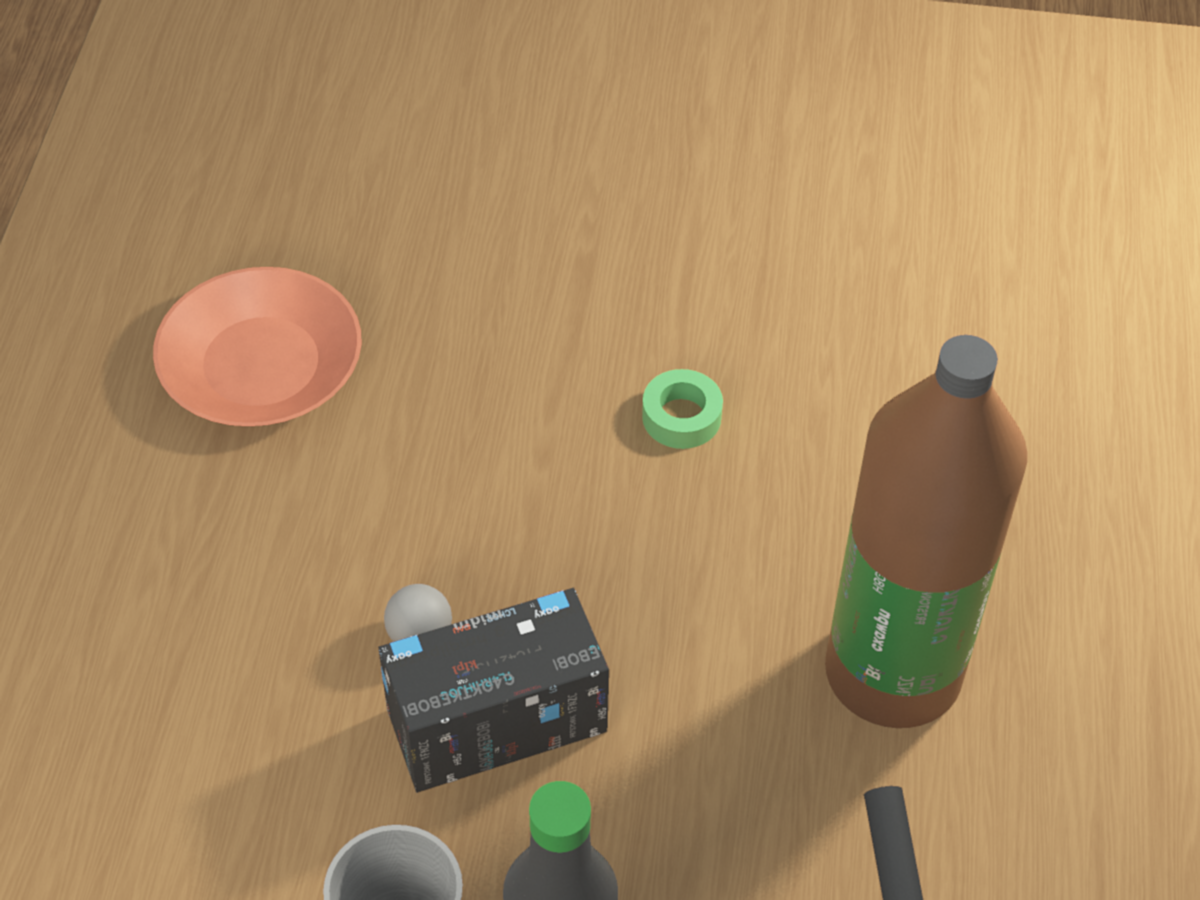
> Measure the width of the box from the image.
0.13 metres
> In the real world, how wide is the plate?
0.14 metres
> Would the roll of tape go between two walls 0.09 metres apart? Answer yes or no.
yes
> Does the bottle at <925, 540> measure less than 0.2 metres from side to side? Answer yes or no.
yes
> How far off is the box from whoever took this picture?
1.23 metres
